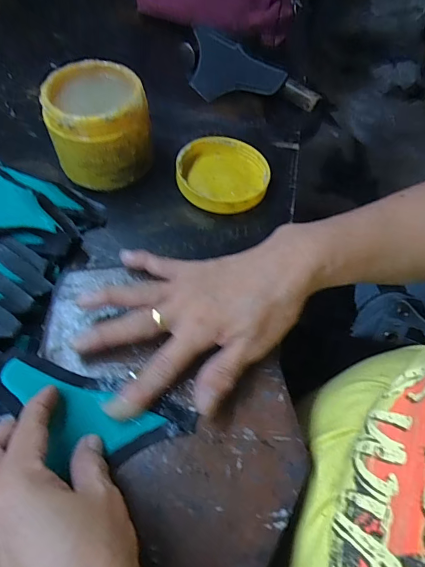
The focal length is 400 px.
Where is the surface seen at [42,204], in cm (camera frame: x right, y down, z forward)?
(-15.4, -7.2, 36.4)

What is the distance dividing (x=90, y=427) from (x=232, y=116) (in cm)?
38.0

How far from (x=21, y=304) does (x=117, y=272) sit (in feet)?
0.259

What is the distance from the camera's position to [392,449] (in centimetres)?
22.7

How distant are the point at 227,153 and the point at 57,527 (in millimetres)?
371

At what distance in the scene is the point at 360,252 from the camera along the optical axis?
0.286m

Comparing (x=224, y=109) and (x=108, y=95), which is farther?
(x=224, y=109)

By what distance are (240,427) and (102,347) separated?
11.2cm

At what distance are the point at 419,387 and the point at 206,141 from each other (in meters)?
0.315

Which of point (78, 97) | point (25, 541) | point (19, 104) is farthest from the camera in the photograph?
point (19, 104)

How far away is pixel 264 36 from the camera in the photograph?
0.554m

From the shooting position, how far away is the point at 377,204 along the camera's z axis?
0.315m

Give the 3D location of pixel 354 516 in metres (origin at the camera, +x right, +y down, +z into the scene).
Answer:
(0.078, 0.129, 0.221)

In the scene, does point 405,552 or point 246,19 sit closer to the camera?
point 405,552

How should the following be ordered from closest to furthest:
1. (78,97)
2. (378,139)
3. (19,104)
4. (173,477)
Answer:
(173,477)
(78,97)
(19,104)
(378,139)

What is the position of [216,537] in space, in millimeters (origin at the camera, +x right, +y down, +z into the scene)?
(2, 152, 239)

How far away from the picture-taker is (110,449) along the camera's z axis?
0.857ft

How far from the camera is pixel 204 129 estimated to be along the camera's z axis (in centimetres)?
47.2

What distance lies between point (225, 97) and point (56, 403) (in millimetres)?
406

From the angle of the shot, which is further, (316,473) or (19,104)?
(19,104)

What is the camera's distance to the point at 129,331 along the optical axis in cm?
28.8

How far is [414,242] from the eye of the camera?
0.297 meters

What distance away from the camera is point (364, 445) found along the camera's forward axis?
246 mm
